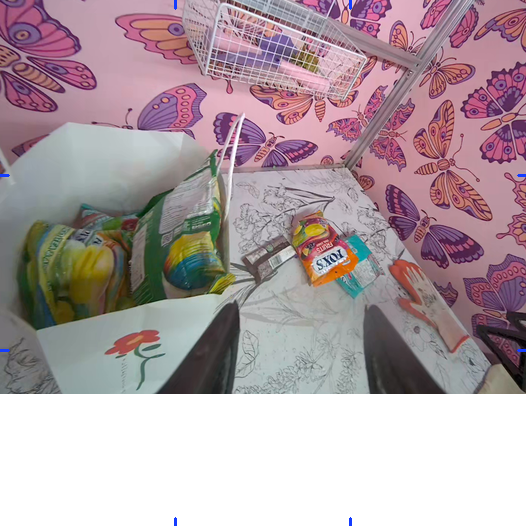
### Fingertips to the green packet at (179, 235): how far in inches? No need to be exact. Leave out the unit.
7

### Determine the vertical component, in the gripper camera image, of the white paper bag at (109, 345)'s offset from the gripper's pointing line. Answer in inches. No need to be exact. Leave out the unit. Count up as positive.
-5

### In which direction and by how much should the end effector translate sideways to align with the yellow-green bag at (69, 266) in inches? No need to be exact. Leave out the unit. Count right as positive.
-8

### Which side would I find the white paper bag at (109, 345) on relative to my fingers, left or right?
left

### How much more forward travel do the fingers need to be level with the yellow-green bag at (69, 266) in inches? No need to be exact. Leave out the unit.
4

